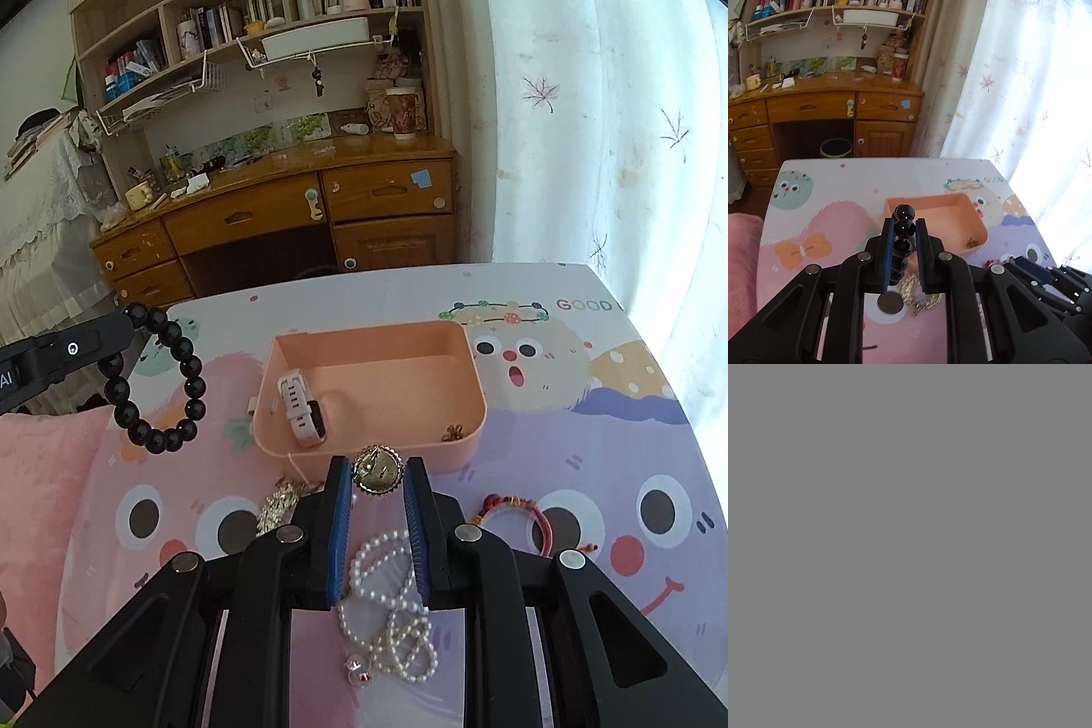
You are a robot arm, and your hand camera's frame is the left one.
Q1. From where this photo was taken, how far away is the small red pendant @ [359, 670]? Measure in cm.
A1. The distance from the camera to the small red pendant @ [359, 670] is 16.0 centimetres.

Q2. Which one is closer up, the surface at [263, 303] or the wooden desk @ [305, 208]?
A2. Between the surface at [263, 303] and the wooden desk @ [305, 208], the one more in the foreground is the surface at [263, 303].

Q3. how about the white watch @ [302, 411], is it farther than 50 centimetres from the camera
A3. No

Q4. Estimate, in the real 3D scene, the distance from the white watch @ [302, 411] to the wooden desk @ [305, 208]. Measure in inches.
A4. The Euclidean distance from the white watch @ [302, 411] to the wooden desk @ [305, 208] measures 29.8 inches.

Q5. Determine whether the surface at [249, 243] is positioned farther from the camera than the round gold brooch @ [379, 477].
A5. Yes

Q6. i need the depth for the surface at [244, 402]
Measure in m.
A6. The range from the camera to the surface at [244, 402] is 0.339 metres.

